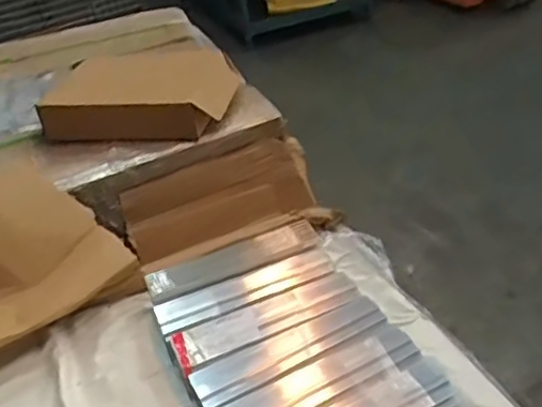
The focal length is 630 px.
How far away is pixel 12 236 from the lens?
46.52 inches

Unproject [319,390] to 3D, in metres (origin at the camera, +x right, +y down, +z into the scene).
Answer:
(0.076, 0.294, 0.989)

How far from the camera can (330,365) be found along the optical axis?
3.262 feet

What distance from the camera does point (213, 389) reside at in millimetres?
1056

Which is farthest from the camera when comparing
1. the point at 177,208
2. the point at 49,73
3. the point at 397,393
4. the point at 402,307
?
the point at 49,73

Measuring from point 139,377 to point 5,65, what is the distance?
1054 mm

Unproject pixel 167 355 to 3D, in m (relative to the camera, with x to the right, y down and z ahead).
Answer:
(-0.173, 0.253, 1.060)

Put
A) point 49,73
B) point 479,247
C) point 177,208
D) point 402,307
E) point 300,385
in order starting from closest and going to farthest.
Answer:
point 300,385
point 402,307
point 177,208
point 49,73
point 479,247

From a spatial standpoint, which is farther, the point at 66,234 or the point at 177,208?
the point at 177,208

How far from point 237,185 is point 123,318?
0.385m

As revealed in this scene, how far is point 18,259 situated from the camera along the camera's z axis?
1172 mm

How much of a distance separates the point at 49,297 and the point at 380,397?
23.90 inches

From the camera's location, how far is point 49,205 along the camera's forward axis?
48.08 inches

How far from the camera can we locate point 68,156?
1298mm

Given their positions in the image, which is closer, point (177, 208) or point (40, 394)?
point (40, 394)

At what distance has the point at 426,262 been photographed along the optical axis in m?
2.000

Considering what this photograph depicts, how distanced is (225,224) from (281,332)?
41.6cm

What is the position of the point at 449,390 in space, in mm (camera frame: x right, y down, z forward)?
(261, 273, 912)

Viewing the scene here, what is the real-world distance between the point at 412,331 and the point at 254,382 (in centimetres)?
28.8

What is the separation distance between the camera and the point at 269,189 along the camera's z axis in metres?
1.382

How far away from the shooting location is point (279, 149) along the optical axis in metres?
1.352

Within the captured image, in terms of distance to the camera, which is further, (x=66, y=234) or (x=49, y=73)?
(x=49, y=73)

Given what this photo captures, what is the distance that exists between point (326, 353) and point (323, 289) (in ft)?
0.376
